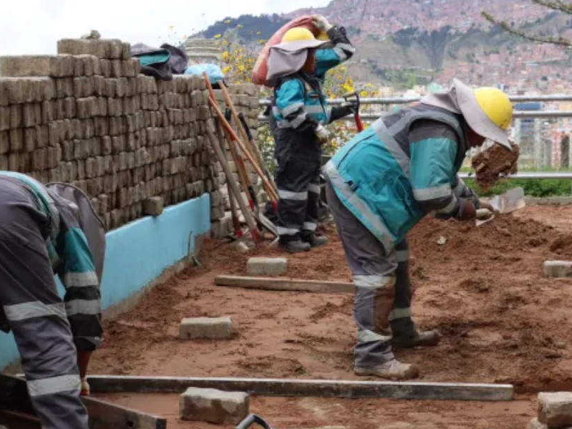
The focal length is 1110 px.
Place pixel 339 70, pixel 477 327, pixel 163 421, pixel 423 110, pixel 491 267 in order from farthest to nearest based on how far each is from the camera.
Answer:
1. pixel 339 70
2. pixel 491 267
3. pixel 477 327
4. pixel 423 110
5. pixel 163 421

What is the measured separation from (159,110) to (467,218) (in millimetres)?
4079

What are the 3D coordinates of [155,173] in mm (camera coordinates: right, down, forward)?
(-1134, -356, 9684)

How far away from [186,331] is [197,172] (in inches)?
152

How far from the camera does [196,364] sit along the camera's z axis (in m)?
6.86

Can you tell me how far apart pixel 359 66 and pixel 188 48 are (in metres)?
18.5

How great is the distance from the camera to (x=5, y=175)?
494 centimetres

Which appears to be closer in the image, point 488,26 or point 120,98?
point 120,98

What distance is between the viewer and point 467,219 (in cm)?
660

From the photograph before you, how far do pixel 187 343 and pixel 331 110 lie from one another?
4720mm

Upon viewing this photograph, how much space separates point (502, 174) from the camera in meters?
6.70

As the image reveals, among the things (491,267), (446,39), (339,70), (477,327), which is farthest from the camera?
(446,39)

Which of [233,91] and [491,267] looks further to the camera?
[233,91]

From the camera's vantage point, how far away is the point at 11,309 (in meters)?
4.67

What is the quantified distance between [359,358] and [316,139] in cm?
462

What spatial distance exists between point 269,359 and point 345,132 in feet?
28.6

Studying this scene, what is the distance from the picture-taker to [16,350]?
6.13 metres

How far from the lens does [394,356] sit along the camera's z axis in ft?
22.3

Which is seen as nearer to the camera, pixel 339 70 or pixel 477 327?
pixel 477 327

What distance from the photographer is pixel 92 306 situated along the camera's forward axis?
5090mm

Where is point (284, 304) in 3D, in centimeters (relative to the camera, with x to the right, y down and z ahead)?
(-1, 71, 871)

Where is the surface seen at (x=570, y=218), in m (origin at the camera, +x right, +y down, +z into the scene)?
(3.47, 0.05, 13.50)

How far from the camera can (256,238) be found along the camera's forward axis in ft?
37.6
